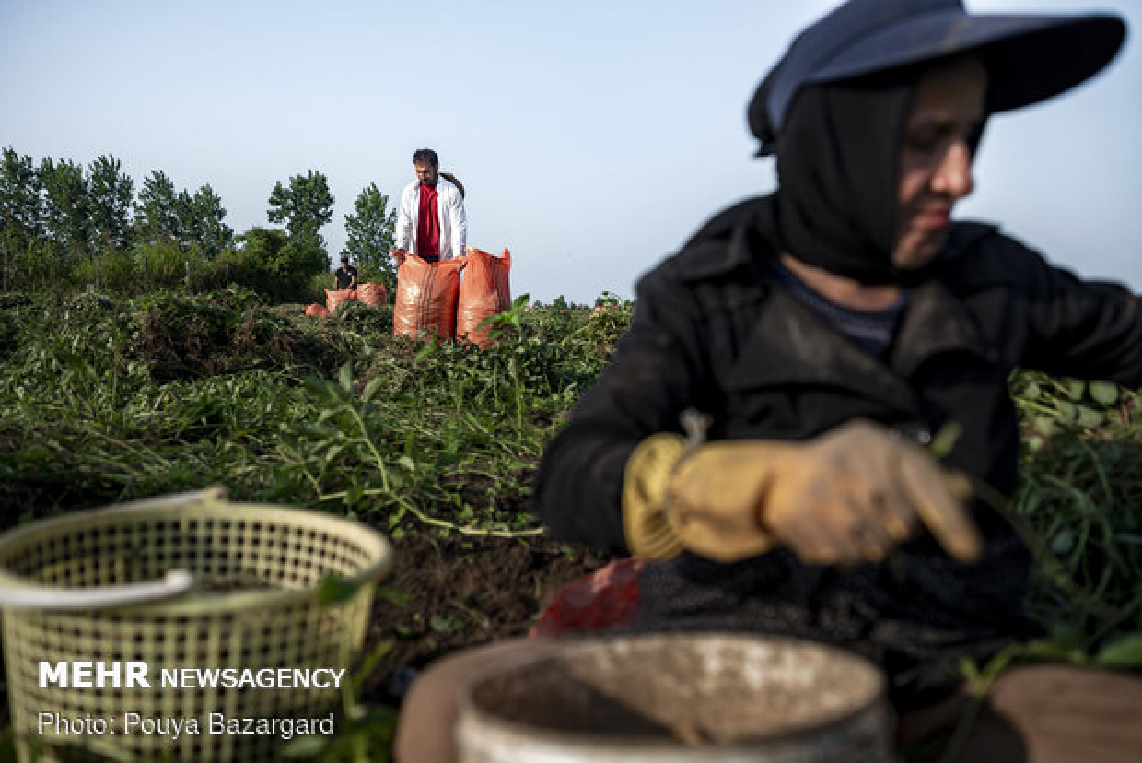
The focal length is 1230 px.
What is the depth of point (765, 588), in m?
1.173
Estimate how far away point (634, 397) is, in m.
1.146
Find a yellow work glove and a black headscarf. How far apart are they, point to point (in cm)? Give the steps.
Yellow work glove: at (796, 498), depth ≈ 92.1 cm
Black headscarf: at (844, 177), depth ≈ 112.8 cm
Gap across the image ≈ 28.6 cm
Depth gap = 112.8 − 92.1 = 20.7 cm
Distance = √(gap across the image² + depth gap²) = √(28.6² + 20.7²) = 35.3 cm
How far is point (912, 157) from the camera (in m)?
1.131
